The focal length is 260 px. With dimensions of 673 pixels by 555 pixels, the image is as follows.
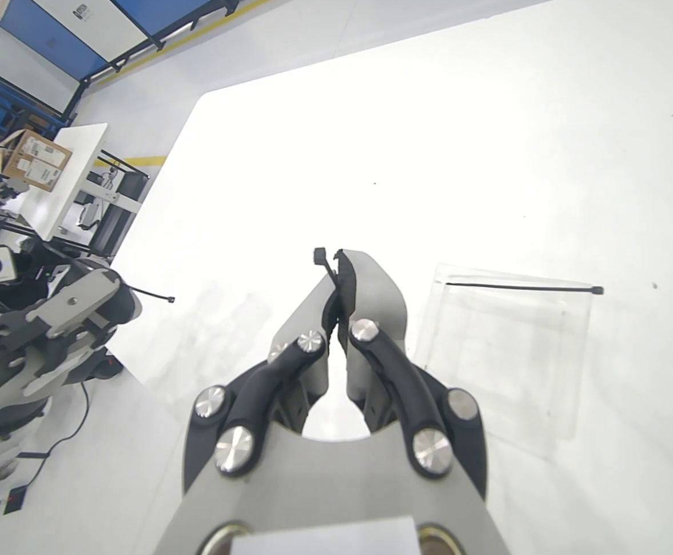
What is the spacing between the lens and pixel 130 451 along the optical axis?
1.270 metres

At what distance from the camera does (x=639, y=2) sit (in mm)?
199

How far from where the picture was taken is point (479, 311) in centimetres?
21.0

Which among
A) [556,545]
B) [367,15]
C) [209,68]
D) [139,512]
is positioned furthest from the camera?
[209,68]

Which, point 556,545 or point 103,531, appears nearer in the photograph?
point 556,545

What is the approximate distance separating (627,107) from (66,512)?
239.6 cm

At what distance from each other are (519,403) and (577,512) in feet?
0.207

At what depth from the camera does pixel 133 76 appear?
9.239 feet

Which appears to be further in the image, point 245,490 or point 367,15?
point 367,15

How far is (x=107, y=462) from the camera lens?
1.339 metres

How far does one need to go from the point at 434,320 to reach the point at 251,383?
192 mm

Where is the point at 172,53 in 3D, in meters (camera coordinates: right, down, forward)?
(-1.525, -2.119, 2.462)

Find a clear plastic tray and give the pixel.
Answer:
[504, 373]

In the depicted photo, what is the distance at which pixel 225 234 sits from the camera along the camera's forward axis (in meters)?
0.425

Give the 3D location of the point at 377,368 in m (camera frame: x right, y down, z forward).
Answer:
(0.013, 0.028, 0.078)

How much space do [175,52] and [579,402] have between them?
3.578 metres

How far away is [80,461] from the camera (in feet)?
4.740

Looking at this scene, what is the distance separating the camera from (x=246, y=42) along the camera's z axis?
74.25 inches
